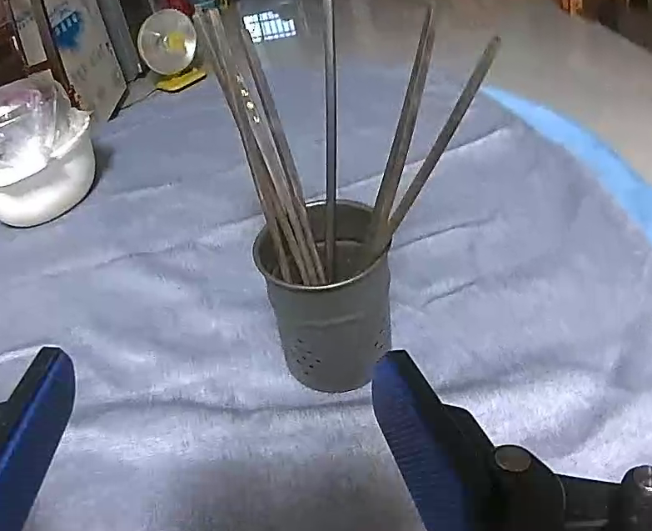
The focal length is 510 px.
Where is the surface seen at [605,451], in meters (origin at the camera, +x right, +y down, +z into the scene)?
(0.173, 0.112, 0.262)

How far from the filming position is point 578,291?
1.196ft

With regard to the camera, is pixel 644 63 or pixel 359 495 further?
pixel 644 63

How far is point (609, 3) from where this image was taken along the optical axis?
2.522 metres

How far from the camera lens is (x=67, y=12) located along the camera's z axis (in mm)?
1887

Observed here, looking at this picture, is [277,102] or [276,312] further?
[277,102]

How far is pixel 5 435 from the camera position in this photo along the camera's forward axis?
7.6 centimetres

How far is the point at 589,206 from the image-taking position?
421 millimetres

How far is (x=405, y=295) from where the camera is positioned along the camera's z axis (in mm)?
395

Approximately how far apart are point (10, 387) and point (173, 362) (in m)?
0.146

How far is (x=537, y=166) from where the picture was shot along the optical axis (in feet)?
1.601

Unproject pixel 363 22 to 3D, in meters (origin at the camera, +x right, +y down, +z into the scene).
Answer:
(0.300, -1.566, 3.087)

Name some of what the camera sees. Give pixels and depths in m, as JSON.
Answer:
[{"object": "white plastic-covered bowl", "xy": [34, 172], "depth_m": 0.482}, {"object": "grey perforated metal cup", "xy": [330, 313], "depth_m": 0.285}, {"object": "grey-clothed round counter", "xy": [542, 422], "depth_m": 0.292}]

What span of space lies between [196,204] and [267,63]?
244.9cm

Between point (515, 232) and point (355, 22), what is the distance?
3.125m

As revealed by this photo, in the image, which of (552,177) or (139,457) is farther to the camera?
(552,177)

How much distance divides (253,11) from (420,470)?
430.0 centimetres

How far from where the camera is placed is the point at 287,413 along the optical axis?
0.326m
